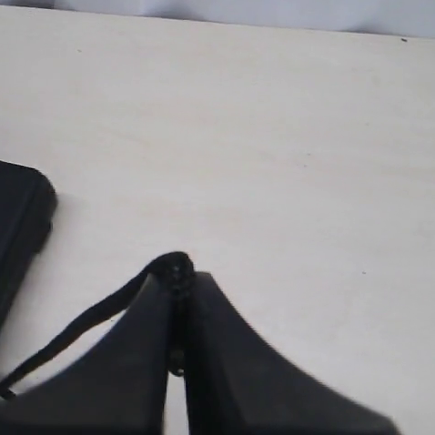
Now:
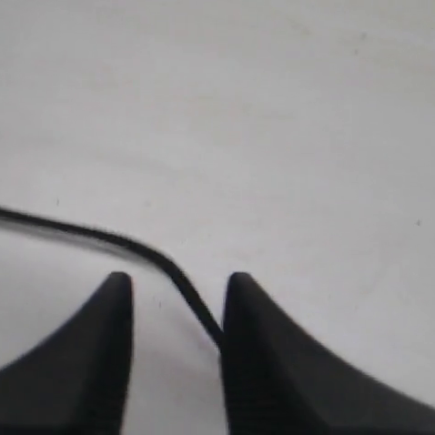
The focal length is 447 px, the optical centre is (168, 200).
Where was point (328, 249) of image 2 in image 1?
[309, 297]
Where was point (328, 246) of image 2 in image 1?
[309, 294]
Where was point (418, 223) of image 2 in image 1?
[362, 270]
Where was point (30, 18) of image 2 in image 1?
[89, 176]
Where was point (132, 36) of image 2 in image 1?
[157, 177]
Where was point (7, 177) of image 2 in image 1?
[94, 283]
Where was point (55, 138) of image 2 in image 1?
[120, 252]
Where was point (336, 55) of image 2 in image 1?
[289, 169]
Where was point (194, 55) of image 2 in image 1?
[199, 183]
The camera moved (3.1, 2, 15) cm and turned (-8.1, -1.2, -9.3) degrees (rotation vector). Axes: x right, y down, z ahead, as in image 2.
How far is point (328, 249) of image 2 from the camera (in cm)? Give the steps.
Match in image 1: (309, 297)
Lens distortion: small
With the camera's turn undone = (309, 297) rotated by (8.1, 1.2, 9.3) degrees = (304, 255)
Parallax in x = 304 - 328 = -24 px
Pixels from centre = 304 - 168 = 136 px
Depth = (focal length × move right - pixels from centre × move ahead) / parallax = (447 × 3.1 - 136 × 15) / (-24) = (1385.7 - 2040) / (-24) = -654.3 / (-24) = 27.3 cm
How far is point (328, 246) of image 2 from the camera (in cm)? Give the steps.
Match in image 1: (309, 294)
Lens distortion: small
With the camera's turn undone = (309, 294) rotated by (8.1, 1.2, 9.3) degrees = (304, 252)
Parallax in x = 304 - 328 = -24 px
Pixels from centre = 304 - 168 = 136 px
Depth = (focal length × move right - pixels from centre × move ahead) / parallax = (447 × 3.1 - 136 × 15) / (-24) = (1385.7 - 2040) / (-24) = -654.3 / (-24) = 27.3 cm
